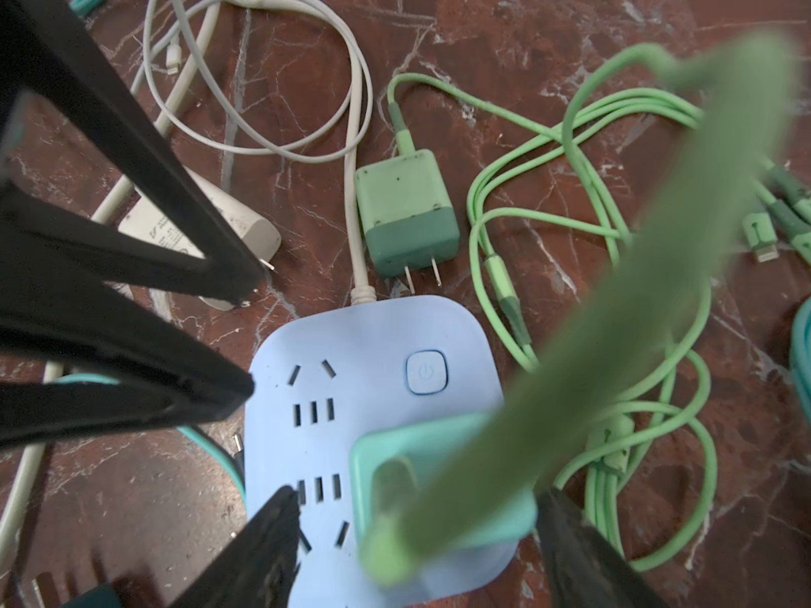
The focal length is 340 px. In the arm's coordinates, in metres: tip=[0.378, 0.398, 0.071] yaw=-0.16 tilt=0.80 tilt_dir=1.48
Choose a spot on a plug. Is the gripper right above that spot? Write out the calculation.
Plug: pixel (758, 226)
Spot straight below the gripper: (419, 474)
Offset right in the image ~ 0.159 m
Offset up in the image ~ 0.100 m
Image right, in the arm's axes = (cos(yaw), sin(yaw)) = (cos(-0.16), sin(-0.16)) = (0.987, -0.159)
Image up, in the arm's axes = (-sin(yaw), cos(yaw)) = (0.159, 0.987)
Move = offset right * image right + offset up * image up = 0.159 * (0.987, -0.159) + 0.100 * (0.159, 0.987) = (0.173, 0.073) m
Target = tip + move = (0.378, 0.398) + (0.173, 0.073) = (0.551, 0.471) m
Length of the move = sqrt(0.173**2 + 0.073**2) = 0.188 m
Lined up (within 0.02 m)? 0.188 >= 0.02, so no
